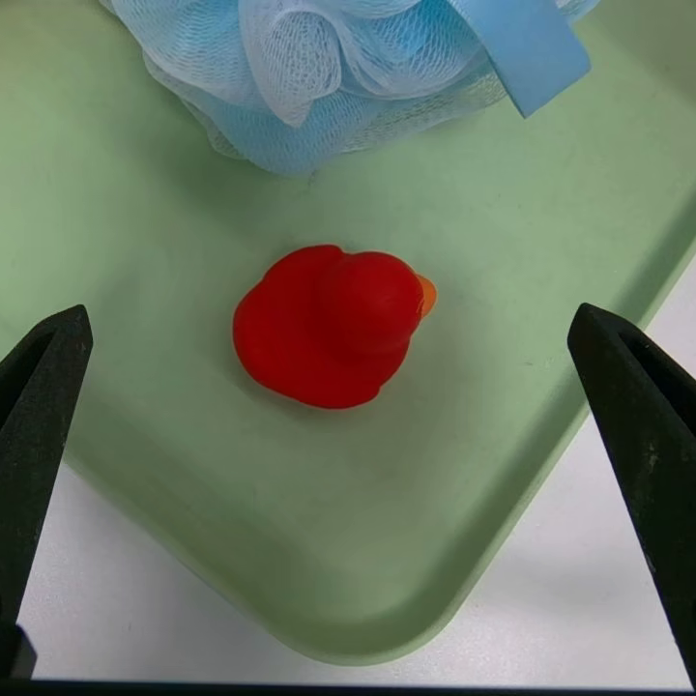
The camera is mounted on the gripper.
(1) Jaw opening for the red rubber duck seen at x=334, y=307?
Solution: 0.045 meters
(2) I want to know how far the red rubber duck seen at x=334, y=307 is from the camera.
Solution: 0.158 meters
